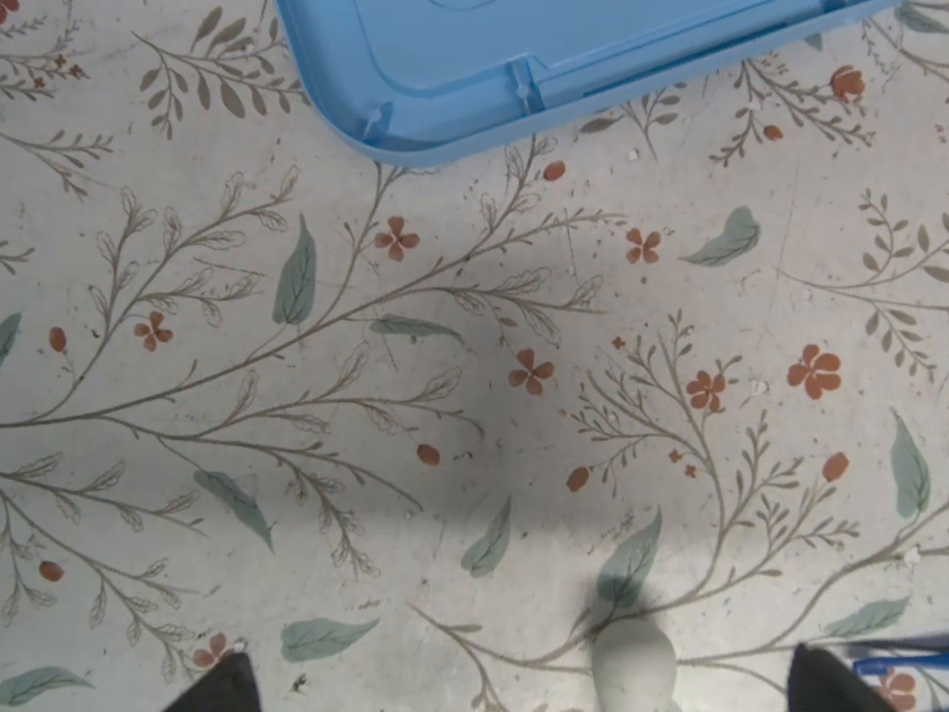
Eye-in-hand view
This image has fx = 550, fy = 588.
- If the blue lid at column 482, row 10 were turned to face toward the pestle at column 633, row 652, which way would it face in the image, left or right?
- Right
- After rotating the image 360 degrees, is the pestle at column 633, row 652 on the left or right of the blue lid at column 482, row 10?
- Right
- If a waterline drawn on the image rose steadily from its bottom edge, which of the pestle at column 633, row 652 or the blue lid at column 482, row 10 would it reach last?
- The blue lid
